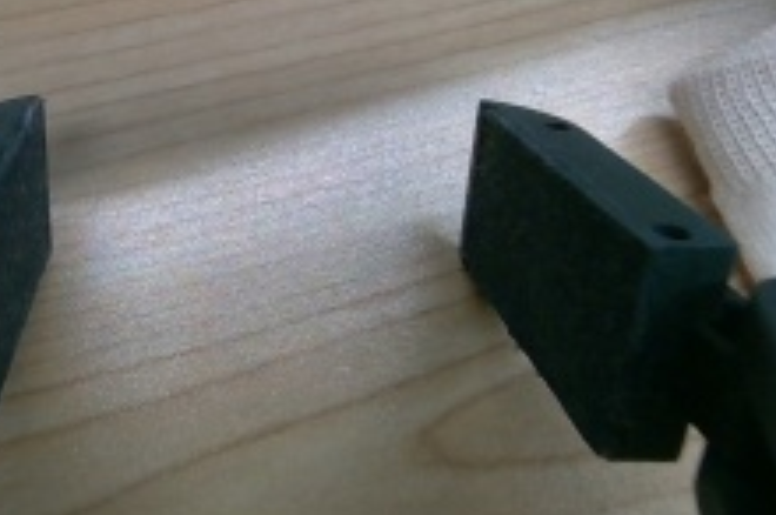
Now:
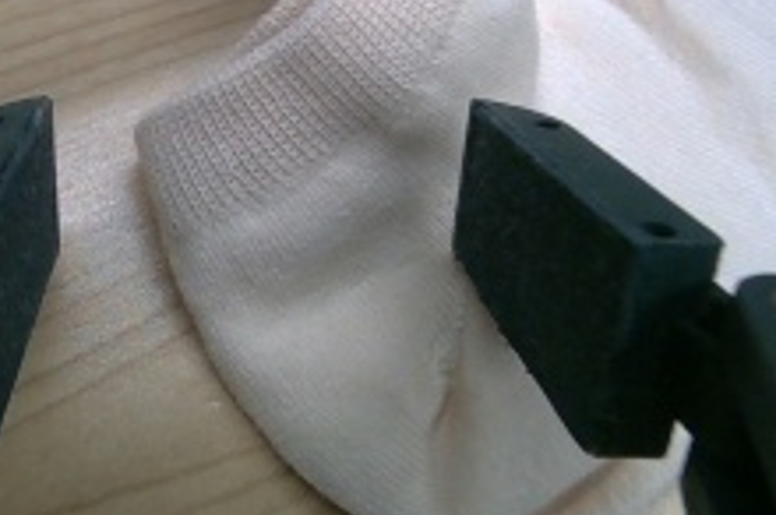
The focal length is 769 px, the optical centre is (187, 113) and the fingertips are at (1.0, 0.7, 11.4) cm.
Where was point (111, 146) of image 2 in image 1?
[622, 100]
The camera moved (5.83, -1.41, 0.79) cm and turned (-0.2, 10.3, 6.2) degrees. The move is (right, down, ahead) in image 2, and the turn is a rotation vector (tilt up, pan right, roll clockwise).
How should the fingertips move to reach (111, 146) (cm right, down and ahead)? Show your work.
In image 1: (622, 100)
Lens distortion: small
Without the rotation = (622, 100) rotated by (0.2, -10.3, -6.2) degrees = (451, 62)
Disparity in x = 451 - 111 = 340 px
Pixels from centre = 451 - 187 = 264 px
Depth = (focal length * move right - pixels from centre * move ahead) / disparity = (769 * 5.83 - 264 * 0.79) / 340 = (4483.27 - 208.56) / 340 = 4274.71 / 340 = 12.6 cm
Right of the camera = (x - centre x) * depth / focal length = (111 - 187) * 12.6 / 769 = -1.2 cm
Down from the camera = (y - centre y) * depth / focal length = (146 - 113) * 12.6 / 769 = 0.5 cm
Offset = (right, down, depth) - fingertips = (-1.2, 0.5, 12.6) - (1.0, 0.7, 11.4) = (-2.2, -0.2, 1.2) cm
Between the fingers? maybe
